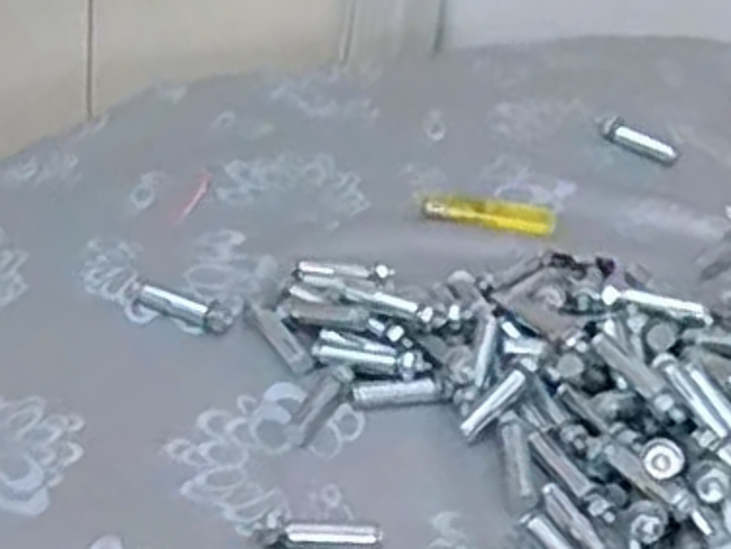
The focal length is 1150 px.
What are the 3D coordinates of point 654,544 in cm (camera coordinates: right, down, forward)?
(12.0, 11.5, 51.3)

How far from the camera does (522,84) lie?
849 mm

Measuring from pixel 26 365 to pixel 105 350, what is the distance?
0.042 m

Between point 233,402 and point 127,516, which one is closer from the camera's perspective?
point 127,516

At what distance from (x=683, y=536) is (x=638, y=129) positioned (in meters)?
0.367

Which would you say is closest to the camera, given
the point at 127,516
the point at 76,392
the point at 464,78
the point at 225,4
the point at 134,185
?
the point at 127,516

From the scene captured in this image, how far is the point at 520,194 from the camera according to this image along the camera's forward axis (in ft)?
2.416

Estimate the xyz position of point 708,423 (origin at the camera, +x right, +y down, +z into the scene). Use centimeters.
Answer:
(14.6, 6.6, 53.2)

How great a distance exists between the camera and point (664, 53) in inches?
36.04

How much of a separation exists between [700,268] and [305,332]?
0.248 m

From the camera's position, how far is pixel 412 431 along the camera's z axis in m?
0.551

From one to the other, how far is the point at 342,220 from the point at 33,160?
0.638 ft

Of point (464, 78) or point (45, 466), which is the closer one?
point (45, 466)

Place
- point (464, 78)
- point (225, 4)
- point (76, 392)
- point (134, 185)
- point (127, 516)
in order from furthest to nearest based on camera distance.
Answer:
point (225, 4)
point (464, 78)
point (134, 185)
point (76, 392)
point (127, 516)

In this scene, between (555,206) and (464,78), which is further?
(464,78)

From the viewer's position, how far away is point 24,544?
46.7 centimetres

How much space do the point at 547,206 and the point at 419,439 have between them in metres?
0.234

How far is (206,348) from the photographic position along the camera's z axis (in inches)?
22.88

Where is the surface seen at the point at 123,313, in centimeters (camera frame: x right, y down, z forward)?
(-12.8, 2.0, 59.5)

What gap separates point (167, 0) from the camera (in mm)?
1390

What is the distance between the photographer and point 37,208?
0.651 metres

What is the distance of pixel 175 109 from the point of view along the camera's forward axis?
0.752m

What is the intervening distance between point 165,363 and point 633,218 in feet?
1.034
